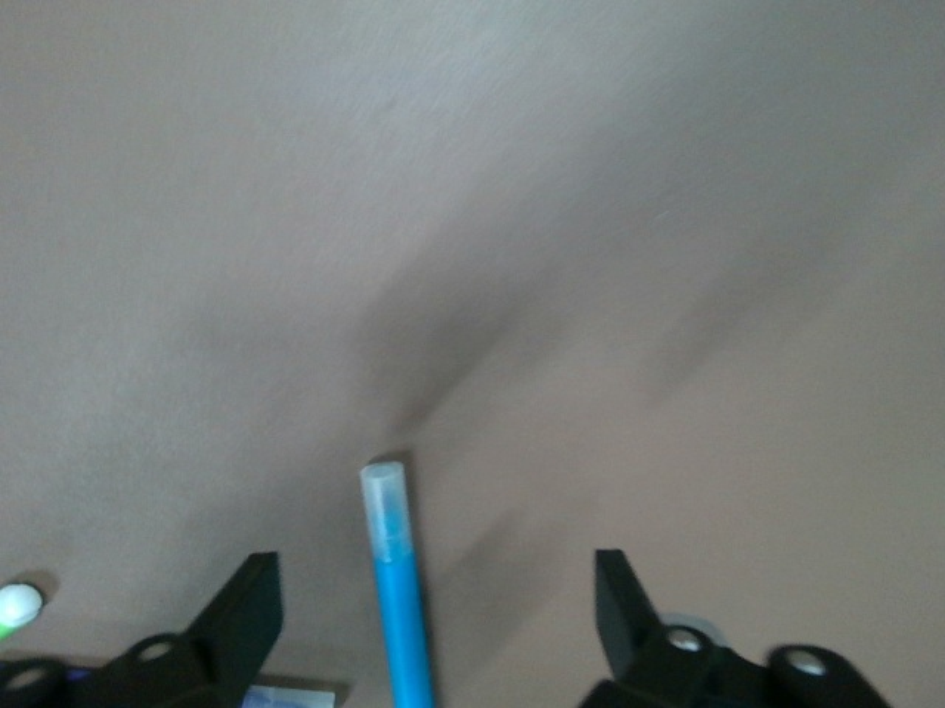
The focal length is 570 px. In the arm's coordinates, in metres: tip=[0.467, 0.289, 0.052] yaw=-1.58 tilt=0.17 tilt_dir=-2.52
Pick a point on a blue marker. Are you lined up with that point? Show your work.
Blue marker: pixel (381, 480)
Spot straight below the gripper: (431, 477)
Offset right in the picture ≈ -0.018 m
Offset up in the picture ≈ 0.004 m
Picture right, in the arm's axes = (cos(yaw), sin(yaw)) = (cos(-1.58), sin(-1.58)) = (-0.009, -1.000)
Picture up, in the arm's axes = (-sin(yaw), cos(yaw)) = (1.000, -0.009)
Move = offset right × picture right + offset up × picture up = -0.018 × (-0.009, -1.000) + 0.004 × (1.000, -0.009) = (0.004, 0.018) m
New position = tip + move = (0.467, 0.289) + (0.004, 0.018) = (0.471, 0.307) m
Length of the move = √(0.004² + 0.018²) = 0.018 m
Lined up (within 0.02 m)? 0.018 < 0.02, so yes
